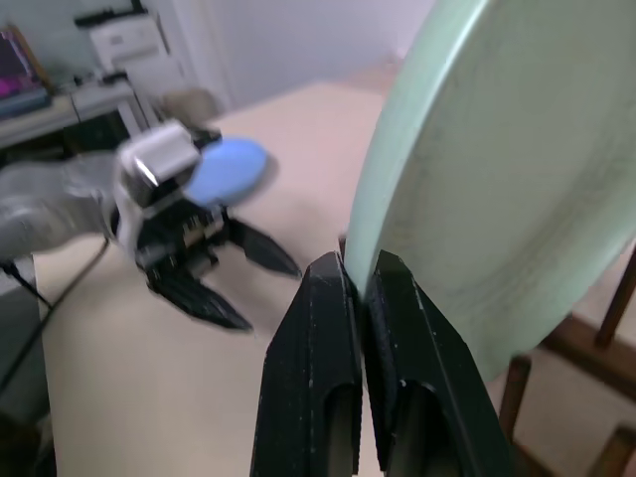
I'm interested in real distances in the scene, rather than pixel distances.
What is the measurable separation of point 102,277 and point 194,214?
0.633 ft

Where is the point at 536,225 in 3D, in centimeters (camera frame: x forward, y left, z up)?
(15.8, -9.1, 0.5)

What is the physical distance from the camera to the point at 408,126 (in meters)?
0.06

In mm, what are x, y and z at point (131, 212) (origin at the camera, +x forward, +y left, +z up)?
(245, 114, 16)

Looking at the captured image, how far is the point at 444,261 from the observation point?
124 millimetres

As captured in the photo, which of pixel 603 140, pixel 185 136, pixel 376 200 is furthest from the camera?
pixel 185 136

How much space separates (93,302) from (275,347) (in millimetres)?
362

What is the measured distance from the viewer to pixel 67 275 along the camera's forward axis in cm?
40.3

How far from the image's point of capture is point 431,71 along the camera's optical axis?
6.1cm

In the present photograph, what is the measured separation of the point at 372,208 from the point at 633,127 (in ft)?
0.48

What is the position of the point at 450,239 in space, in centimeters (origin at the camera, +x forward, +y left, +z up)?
(11.8, -4.2, -0.1)

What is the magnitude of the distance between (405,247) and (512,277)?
0.290ft

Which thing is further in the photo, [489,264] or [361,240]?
[489,264]

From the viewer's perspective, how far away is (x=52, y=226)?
28.9cm

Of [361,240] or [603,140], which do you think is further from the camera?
[603,140]

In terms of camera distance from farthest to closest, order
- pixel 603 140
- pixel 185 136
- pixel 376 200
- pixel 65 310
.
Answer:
pixel 65 310 → pixel 185 136 → pixel 603 140 → pixel 376 200

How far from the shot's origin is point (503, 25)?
0.08 m

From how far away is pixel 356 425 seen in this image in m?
0.06

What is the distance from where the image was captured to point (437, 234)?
0.11 metres

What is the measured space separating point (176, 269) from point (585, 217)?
0.23 metres

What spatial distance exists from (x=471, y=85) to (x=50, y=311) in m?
0.41

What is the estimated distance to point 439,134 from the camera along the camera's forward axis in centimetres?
9.1

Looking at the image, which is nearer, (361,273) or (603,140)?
(361,273)
